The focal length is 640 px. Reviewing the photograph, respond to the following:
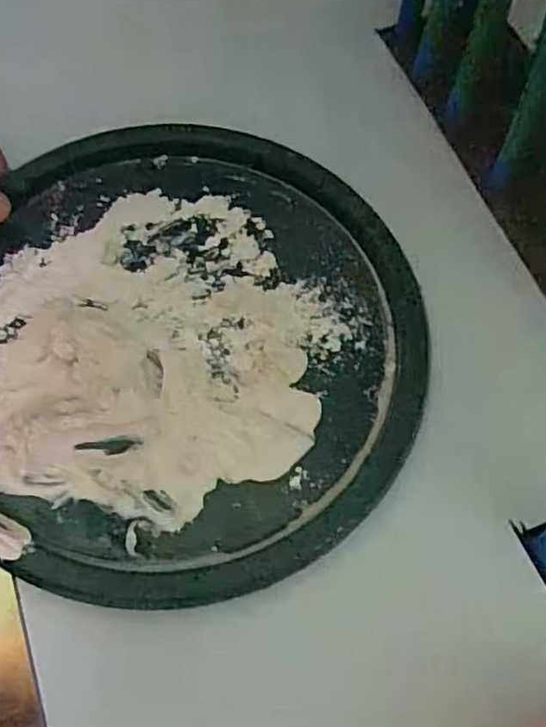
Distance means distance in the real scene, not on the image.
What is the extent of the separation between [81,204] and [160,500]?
0.206m

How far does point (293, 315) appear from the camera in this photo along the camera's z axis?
1.277ft

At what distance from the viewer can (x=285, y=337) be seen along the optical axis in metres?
0.383

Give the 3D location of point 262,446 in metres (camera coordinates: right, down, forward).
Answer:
(-0.006, 0.047, 0.355)

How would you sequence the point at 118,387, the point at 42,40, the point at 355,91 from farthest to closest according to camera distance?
the point at 42,40 → the point at 355,91 → the point at 118,387

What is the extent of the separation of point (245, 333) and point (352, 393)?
0.072 m

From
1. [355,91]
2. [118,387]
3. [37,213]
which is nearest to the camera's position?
[118,387]

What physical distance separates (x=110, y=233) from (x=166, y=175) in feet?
0.195

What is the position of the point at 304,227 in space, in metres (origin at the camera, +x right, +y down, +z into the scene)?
(0.020, -0.088, 0.416)

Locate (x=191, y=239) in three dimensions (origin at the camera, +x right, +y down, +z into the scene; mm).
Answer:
(-53, -80, 409)

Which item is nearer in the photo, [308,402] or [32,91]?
[308,402]

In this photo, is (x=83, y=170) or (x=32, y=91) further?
(x=32, y=91)

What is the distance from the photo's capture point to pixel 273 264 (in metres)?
0.405

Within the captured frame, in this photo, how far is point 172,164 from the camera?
0.435 meters

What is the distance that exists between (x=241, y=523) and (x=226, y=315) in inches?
4.94

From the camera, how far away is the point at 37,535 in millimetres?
323

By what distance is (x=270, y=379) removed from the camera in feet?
1.212

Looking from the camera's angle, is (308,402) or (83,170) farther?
(83,170)

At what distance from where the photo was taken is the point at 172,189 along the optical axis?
0.428 meters

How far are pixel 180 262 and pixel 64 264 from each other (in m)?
0.075

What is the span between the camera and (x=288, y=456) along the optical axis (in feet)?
1.164

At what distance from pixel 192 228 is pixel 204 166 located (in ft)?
0.165

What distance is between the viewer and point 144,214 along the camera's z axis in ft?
1.366
